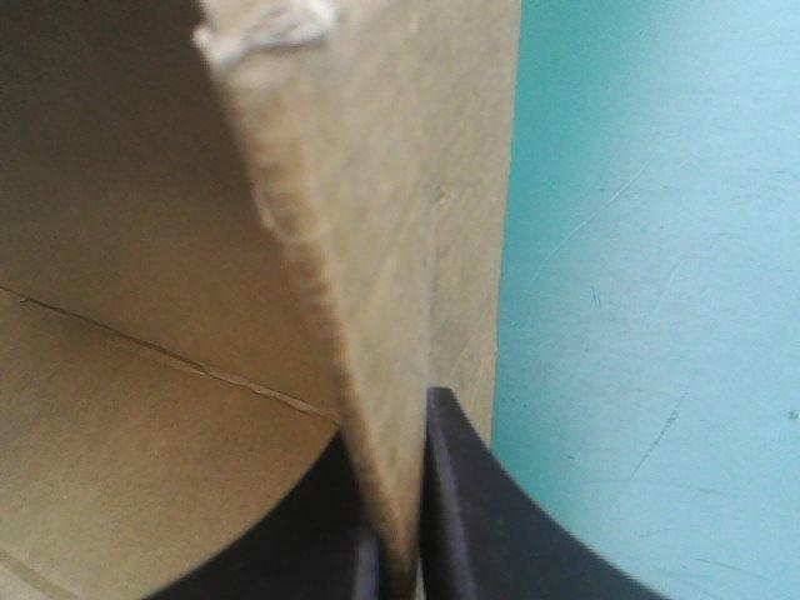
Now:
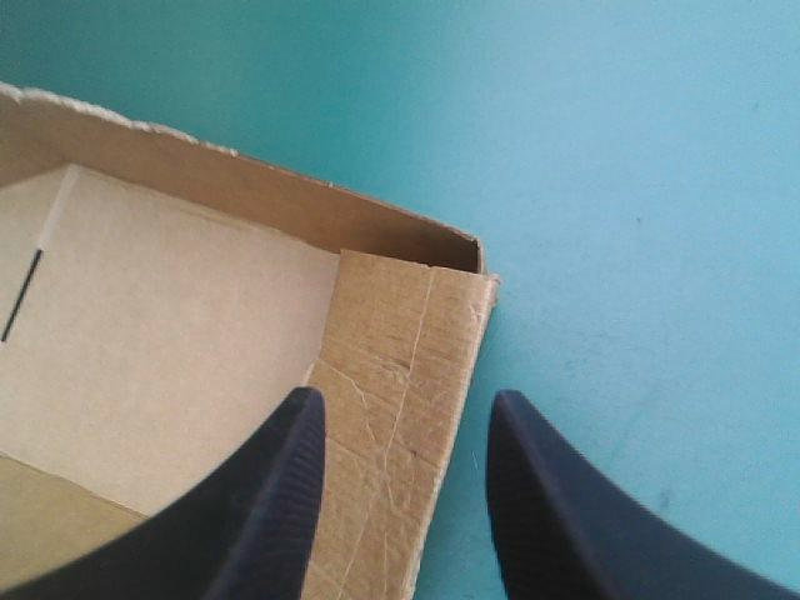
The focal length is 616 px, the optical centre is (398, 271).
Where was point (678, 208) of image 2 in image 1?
out of view
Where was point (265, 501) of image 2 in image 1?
on the gripper
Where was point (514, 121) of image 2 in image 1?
out of view
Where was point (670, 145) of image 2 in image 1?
out of view
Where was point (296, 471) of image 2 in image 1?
on the gripper
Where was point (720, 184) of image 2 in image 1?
out of view
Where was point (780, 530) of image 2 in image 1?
out of view
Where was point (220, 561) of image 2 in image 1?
on the gripper
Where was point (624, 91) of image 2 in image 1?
out of view
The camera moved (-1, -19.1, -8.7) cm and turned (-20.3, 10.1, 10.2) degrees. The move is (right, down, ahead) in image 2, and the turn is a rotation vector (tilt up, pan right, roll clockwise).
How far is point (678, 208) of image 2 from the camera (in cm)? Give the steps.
Same point in image 1: out of view, so can't triangulate
Depth ≈ 33.0 cm
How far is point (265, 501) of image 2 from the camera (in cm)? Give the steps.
Same point in image 1: it moves with the camera, so can't triangulate
Depth ≈ 7.9 cm
